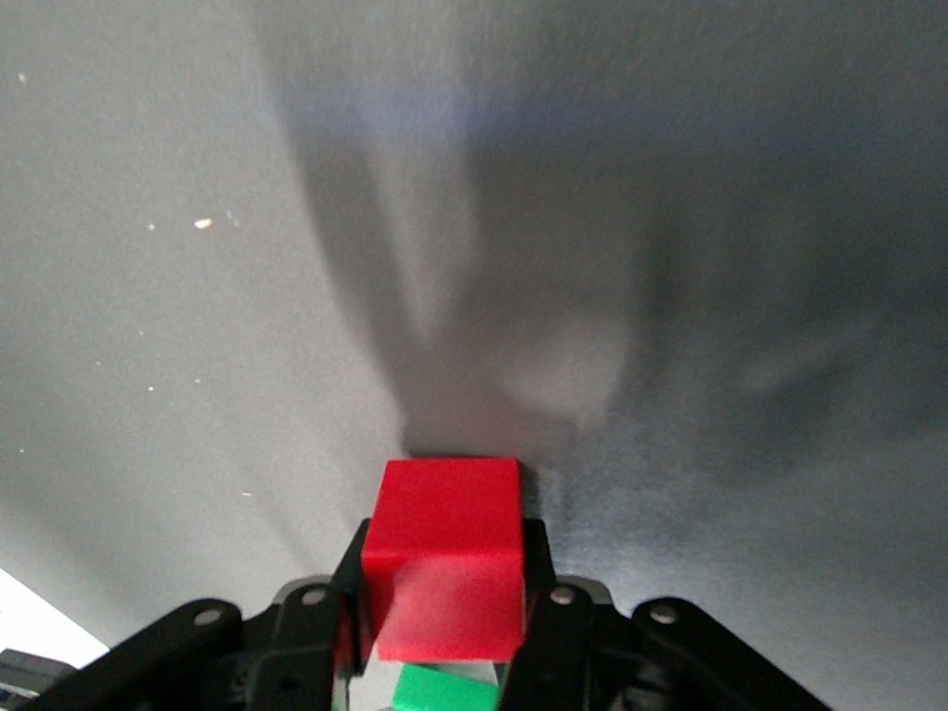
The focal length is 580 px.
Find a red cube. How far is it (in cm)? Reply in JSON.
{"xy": [445, 571], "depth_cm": 12.4}
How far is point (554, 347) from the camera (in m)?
0.124
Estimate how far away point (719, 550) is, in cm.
15.5
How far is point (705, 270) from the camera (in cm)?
10.2
